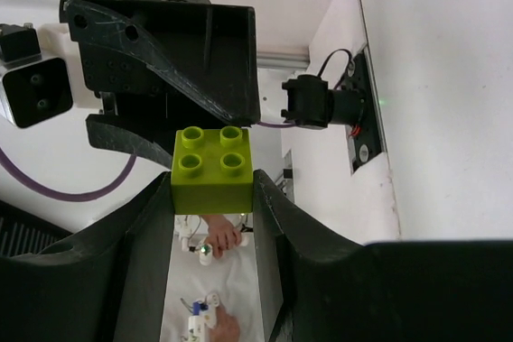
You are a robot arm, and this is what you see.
[request] Tell me if the lime-green lego would slide into a 4.5 centimeters opening without touching the sides.
[reply] Yes.
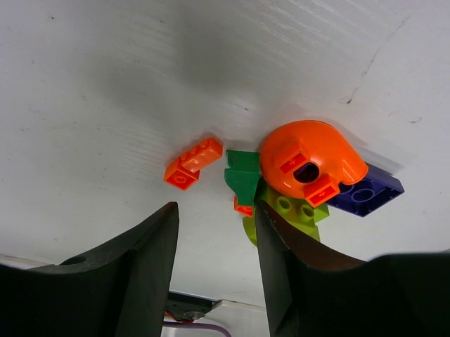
[request] Tell me if the green lego seen at (242, 173) would slide into a 3 centimeters opening without touching the sides.
[reply] Yes.
